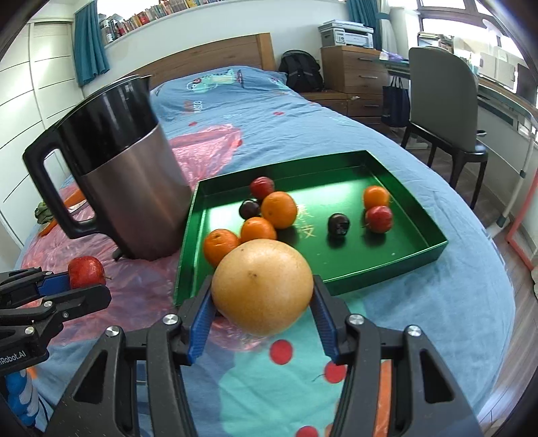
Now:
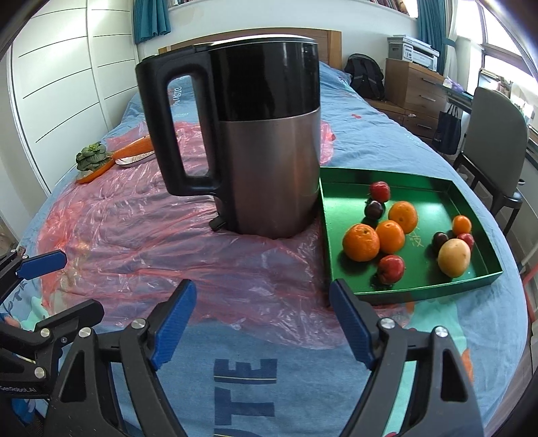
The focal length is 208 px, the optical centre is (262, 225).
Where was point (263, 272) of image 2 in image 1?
[142, 290]
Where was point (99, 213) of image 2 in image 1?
[51, 260]
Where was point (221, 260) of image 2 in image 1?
[115, 284]
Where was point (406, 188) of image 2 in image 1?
[310, 173]
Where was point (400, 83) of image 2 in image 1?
[337, 69]
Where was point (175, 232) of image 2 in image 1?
hidden
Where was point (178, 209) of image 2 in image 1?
[98, 247]
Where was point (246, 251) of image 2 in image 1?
[130, 274]
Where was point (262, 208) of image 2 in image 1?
[134, 235]
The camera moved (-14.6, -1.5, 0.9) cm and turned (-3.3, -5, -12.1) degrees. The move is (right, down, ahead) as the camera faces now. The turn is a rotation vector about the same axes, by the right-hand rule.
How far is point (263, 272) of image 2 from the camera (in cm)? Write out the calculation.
In image 1: (142, 290)
Lens distortion: too large to triangulate
Depth by eye ≈ 22.9 cm
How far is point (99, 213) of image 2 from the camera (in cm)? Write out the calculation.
In image 1: (51, 260)
Lens distortion: too large to triangulate
Depth by eye ≈ 33.1 cm
